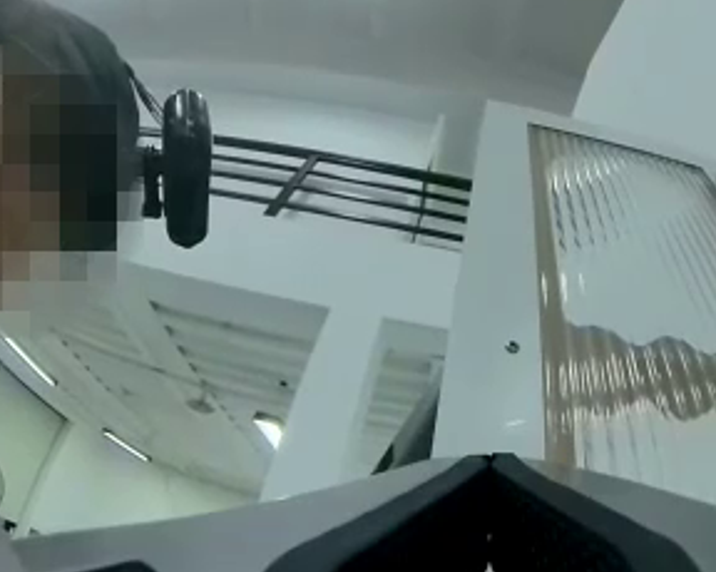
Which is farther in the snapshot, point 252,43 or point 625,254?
point 252,43

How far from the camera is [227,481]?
218.02 inches

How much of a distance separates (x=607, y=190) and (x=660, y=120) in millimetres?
957

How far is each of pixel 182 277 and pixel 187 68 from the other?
3.23m

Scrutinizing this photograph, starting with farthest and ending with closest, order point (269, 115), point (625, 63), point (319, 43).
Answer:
point (319, 43) → point (269, 115) → point (625, 63)

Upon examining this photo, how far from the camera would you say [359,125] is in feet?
10.97

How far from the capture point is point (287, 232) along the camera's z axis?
1.81 metres

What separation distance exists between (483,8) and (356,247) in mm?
3504

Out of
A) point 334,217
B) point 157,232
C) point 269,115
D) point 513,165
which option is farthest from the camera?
point 269,115

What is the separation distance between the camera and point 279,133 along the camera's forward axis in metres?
3.27

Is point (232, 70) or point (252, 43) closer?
point (232, 70)

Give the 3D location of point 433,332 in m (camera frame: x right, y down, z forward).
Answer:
(0.283, 0.178, 1.421)

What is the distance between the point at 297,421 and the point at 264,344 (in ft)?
4.13

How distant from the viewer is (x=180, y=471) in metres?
6.07

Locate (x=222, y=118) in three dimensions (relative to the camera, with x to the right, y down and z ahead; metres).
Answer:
(-1.320, -1.516, 3.456)

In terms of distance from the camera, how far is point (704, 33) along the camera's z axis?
58.6cm

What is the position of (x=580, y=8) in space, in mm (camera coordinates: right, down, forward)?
(2175, -3075, 2982)

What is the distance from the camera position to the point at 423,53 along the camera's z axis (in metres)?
3.90

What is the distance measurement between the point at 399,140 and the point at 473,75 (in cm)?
167.4

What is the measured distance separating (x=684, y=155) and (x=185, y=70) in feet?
15.38

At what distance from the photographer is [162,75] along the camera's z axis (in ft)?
12.96

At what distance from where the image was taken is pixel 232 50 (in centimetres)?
435.5
